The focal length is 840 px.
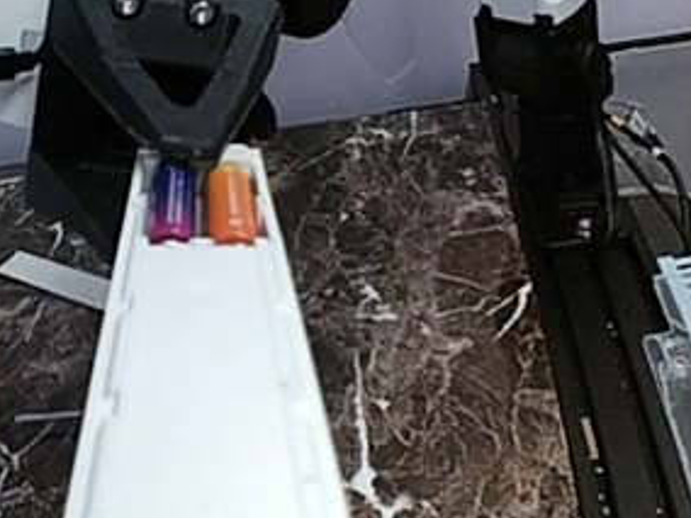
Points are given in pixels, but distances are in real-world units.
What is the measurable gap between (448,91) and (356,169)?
0.640 feet

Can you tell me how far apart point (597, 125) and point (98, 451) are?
553 mm

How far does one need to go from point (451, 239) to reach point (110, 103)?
17.49 inches

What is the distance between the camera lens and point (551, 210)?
1.980 ft

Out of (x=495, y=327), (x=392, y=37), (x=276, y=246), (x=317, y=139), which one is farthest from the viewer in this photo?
(x=392, y=37)

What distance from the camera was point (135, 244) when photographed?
0.142m

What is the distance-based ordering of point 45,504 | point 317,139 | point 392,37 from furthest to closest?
point 392,37
point 317,139
point 45,504

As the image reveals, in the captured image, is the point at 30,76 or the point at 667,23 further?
the point at 667,23

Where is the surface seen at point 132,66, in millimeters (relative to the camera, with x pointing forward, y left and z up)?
(189, 50, 45)

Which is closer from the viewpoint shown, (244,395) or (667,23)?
(244,395)

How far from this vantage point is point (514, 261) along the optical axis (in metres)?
0.579

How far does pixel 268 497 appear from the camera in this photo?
0.278 ft

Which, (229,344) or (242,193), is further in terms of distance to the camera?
(242,193)

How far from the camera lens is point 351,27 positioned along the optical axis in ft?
2.658

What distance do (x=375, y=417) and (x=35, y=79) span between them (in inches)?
12.03

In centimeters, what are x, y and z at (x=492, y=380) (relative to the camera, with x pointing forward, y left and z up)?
(49.5, -8.9, -7.3)

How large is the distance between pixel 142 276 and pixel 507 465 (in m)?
0.354

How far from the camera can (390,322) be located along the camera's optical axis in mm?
551

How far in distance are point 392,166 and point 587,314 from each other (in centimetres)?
24.0

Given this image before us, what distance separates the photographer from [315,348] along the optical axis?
1.769 feet

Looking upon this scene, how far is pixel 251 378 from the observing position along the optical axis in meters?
0.106

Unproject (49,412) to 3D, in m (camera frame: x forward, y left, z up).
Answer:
(0.522, 0.191, -0.105)

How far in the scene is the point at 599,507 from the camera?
1.359ft
